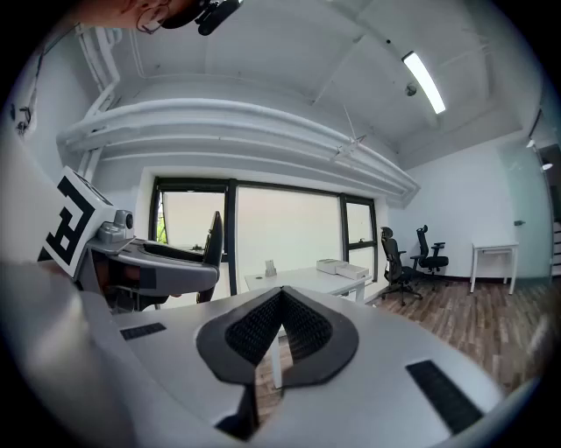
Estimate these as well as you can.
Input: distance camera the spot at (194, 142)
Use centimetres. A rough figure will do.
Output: Approx. 103cm.
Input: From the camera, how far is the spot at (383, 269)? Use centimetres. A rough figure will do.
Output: Approx. 209cm.
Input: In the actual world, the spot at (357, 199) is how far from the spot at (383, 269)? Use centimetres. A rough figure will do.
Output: Approx. 145cm.
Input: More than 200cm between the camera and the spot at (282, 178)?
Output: No.
